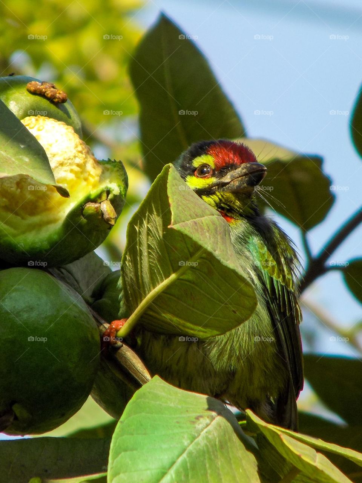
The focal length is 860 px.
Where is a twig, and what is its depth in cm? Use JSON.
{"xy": [123, 360], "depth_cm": 33.2}
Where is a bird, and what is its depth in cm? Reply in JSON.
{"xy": [273, 281], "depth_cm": 44.6}
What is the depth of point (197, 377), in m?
0.42
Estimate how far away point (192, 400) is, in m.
0.30
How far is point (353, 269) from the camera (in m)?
0.42
